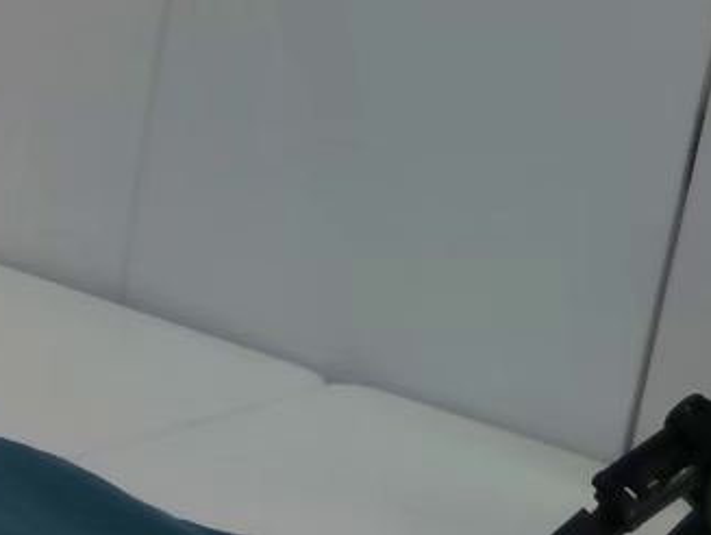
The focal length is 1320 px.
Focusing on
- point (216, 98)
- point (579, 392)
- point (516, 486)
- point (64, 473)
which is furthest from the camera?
point (216, 98)

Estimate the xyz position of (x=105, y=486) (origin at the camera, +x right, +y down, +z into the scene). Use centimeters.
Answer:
(-11.0, 9.6, 58.0)

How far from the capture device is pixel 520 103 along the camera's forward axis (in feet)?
2.73

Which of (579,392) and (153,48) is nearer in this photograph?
(579,392)

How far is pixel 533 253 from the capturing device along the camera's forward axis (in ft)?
2.74

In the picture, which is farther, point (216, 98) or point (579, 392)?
point (216, 98)

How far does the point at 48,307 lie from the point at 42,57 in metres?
0.20

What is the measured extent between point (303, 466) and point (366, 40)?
0.32 metres

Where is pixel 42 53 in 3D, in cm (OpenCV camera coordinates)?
(-23.9, -16.4, 99.7)

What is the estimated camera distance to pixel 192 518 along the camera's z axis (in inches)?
23.33

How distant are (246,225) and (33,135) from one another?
201 millimetres

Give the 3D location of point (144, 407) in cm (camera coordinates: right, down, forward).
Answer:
(-11.9, 7.9, 74.2)

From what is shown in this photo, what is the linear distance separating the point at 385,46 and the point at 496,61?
7.8 centimetres

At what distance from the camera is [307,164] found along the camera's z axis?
90.4 cm

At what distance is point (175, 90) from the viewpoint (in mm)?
948

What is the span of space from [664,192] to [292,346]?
273 millimetres

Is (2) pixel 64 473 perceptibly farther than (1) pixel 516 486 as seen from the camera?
No

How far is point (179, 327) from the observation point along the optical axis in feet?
3.11

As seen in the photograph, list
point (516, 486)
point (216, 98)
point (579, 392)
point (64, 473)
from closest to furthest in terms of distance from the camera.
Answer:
point (64, 473), point (516, 486), point (579, 392), point (216, 98)

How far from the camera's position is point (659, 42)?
0.79 meters

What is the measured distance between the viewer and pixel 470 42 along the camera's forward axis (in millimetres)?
845

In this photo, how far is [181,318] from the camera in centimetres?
95.7

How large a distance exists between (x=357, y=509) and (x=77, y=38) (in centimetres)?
49.1
